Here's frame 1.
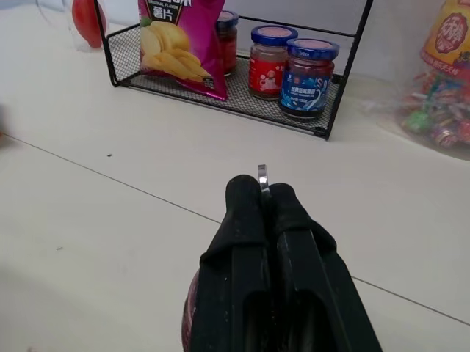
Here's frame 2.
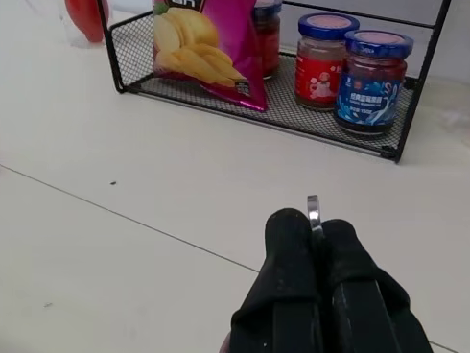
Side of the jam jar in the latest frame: right.
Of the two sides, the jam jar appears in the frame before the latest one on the right.
